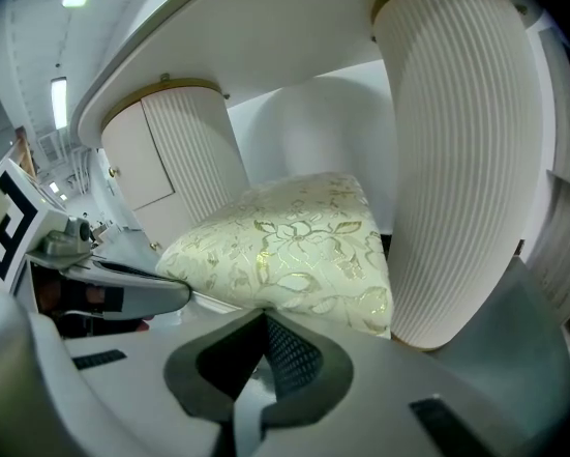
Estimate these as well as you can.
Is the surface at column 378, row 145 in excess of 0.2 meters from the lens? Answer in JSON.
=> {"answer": true}
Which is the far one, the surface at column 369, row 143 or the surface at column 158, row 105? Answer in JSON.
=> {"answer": "surface at column 369, row 143"}
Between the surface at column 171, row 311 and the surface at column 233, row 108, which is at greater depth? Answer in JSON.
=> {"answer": "surface at column 233, row 108"}
